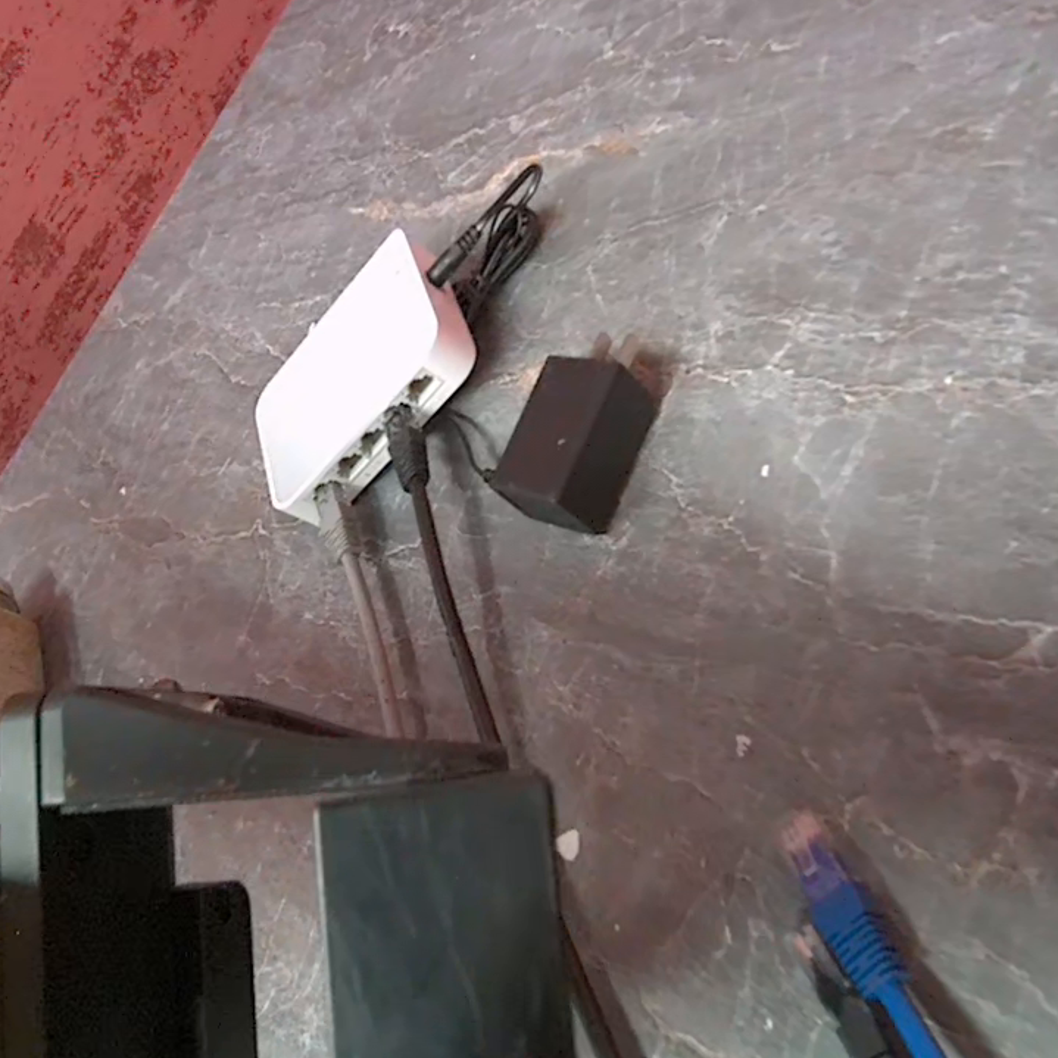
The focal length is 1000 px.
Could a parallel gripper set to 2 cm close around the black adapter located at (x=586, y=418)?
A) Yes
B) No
B

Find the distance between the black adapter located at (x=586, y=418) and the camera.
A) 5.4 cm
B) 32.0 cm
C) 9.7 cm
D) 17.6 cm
B

